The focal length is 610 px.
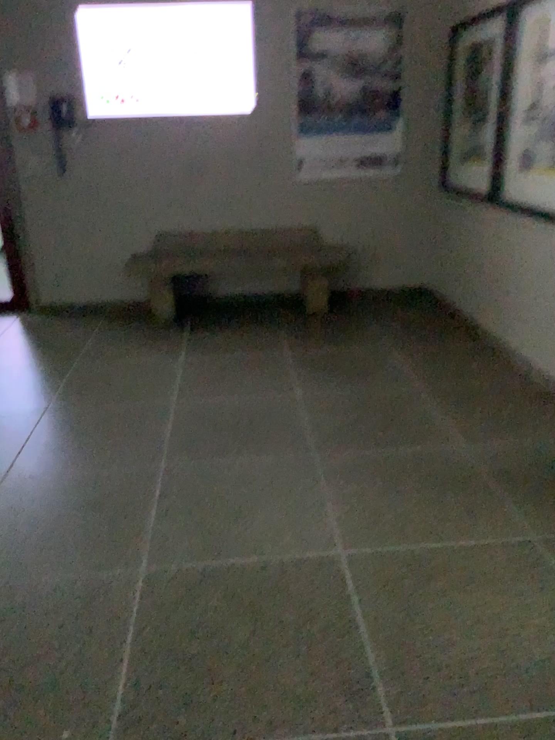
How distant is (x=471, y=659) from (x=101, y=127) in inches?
172

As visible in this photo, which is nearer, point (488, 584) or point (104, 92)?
point (488, 584)

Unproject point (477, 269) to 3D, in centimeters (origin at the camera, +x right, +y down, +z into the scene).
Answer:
(141, -66, 432)

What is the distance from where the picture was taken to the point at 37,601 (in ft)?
6.35

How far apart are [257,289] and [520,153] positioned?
207cm

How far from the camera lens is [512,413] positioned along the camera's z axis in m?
2.99

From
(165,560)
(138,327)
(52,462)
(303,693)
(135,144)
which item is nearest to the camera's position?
(303,693)

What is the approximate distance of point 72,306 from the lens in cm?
493

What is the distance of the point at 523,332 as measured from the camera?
361cm

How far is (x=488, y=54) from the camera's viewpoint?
3.93 meters

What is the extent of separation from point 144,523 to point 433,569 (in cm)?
105

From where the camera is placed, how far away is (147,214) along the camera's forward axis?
16.0ft

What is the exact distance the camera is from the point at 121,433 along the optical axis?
2934 mm

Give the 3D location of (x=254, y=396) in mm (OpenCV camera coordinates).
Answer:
(-117, 182, 3279)

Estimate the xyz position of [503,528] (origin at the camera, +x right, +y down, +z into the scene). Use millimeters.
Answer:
(802, 591, 2168)

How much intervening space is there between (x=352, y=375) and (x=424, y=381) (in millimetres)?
401

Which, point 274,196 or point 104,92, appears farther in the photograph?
point 274,196

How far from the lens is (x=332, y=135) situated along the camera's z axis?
15.7 ft

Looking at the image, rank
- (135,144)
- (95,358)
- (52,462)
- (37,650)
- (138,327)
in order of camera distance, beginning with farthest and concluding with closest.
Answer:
(135,144), (138,327), (95,358), (52,462), (37,650)

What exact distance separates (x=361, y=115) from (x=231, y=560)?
12.5ft

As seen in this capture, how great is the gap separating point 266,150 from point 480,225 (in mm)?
1737

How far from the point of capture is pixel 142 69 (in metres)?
4.46

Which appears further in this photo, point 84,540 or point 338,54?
point 338,54
